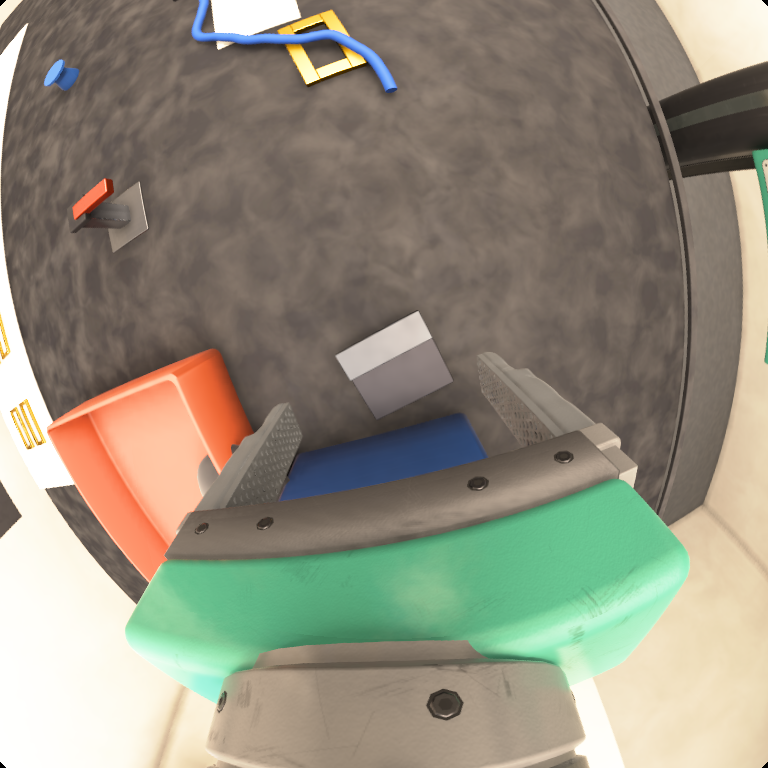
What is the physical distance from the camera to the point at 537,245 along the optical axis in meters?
0.282

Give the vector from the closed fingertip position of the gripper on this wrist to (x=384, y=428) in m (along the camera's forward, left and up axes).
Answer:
(0.165, 0.000, -0.040)

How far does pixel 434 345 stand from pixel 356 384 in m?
0.086

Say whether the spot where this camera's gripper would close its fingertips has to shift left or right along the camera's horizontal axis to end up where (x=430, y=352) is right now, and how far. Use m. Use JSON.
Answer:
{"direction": "right", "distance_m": 0.044}

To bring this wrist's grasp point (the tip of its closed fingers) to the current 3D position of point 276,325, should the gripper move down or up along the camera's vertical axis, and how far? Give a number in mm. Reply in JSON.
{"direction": "up", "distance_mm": 66}

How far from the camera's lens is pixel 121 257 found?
0.901 ft

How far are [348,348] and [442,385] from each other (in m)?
0.101

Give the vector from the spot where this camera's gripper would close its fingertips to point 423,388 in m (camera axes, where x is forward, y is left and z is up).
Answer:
(0.139, -0.039, 0.003)

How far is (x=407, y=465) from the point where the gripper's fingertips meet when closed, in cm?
11.4

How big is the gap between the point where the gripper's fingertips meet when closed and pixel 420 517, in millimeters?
126

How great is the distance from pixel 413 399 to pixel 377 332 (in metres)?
0.079

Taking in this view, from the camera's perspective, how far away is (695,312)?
0.955 ft

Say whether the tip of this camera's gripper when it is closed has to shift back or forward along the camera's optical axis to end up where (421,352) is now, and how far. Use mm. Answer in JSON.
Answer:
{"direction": "forward", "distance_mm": 126}

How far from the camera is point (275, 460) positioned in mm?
147

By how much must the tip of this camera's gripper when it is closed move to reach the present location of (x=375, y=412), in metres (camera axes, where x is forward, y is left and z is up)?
(0.148, 0.010, -0.021)

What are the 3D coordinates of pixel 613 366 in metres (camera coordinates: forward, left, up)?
(0.327, -0.279, 0.021)

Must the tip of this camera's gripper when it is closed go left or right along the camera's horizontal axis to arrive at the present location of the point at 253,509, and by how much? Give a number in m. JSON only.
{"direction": "left", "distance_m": 0.035}

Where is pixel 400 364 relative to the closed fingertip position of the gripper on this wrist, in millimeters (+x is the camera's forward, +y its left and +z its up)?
(130, -15, 27)

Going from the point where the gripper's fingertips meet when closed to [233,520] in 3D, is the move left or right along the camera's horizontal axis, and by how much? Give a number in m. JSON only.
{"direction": "left", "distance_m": 0.040}

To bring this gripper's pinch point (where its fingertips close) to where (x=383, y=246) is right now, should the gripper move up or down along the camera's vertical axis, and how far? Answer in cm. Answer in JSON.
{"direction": "up", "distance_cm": 13.6}
